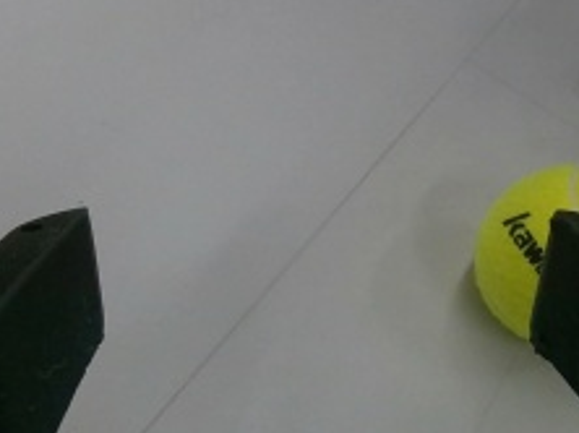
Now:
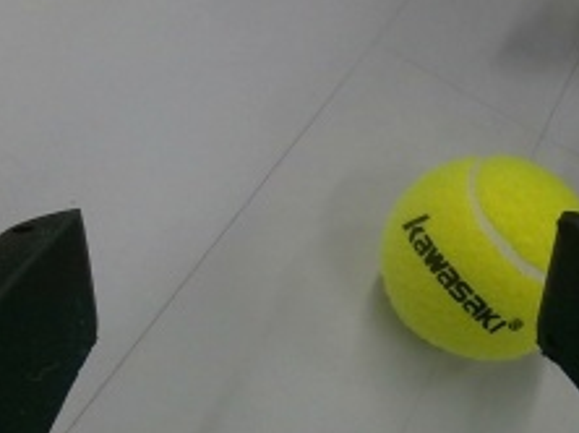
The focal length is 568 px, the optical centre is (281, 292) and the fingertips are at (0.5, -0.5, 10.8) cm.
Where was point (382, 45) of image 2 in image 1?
[473, 63]
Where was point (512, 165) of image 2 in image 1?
out of view
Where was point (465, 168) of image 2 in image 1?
[565, 173]
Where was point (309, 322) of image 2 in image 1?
[402, 308]
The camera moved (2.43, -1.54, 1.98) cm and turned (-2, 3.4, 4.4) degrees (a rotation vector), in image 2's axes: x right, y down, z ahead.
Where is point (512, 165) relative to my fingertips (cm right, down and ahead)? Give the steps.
Match in image 1: out of view, so can't triangulate
Depth ≈ 17.4 cm
Right of the camera = (x − centre x) × depth / focal length = (512 − 281) × 17.4 / 568 = 7.1 cm
Down from the camera = (y − centre y) × depth / focal length = (165 − 292) × 17.4 / 568 = -3.9 cm
Offset = (right, down, depth) − fingertips = (7.1, -3.9, 17.4) − (0.5, -0.5, 10.8) = (6.6, -3.4, 6.6) cm
Between the fingers? no
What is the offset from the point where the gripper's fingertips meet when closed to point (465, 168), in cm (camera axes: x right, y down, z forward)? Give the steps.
Match in image 1: (565, 173)
Lens distortion: small
Without the rotation = (565, 173) rotated by (2, -3.4, -4.4) degrees = (516, 136)
Parallax in x = 516 − 465 = 51 px
Pixels from centre = 516 − 281 = 235 px
Depth = (focal length × move right − pixels from centre × move ahead) / parallax = (568 × 2.43 − 235 × 1.98) / 51 = (1380.24 − 465.3) / 51 = 914.94 / 51 = 17.9 cm
Right of the camera = (x − centre x) × depth / focal length = (465 − 281) × 17.9 / 568 = 5.8 cm
Down from the camera = (y − centre y) × depth / focal length = (168 − 292) × 17.9 / 568 = -3.9 cm
Offset = (right, down, depth) − fingertips = (5.8, -3.9, 17.9) − (0.5, -0.5, 10.8) = (5.3, -3.4, 7.1) cm
Between the fingers? no
